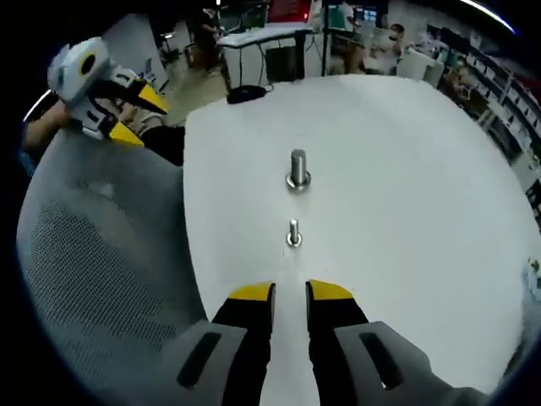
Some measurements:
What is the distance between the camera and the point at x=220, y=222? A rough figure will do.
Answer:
10 inches
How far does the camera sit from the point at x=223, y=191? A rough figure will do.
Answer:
11 inches
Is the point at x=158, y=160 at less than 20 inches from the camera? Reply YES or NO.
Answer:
YES
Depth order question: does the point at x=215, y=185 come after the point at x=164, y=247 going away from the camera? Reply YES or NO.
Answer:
YES
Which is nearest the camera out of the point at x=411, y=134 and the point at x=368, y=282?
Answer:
The point at x=368, y=282
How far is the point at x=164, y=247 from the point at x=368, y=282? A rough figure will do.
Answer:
12 inches
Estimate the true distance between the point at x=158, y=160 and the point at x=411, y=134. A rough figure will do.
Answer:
22 inches
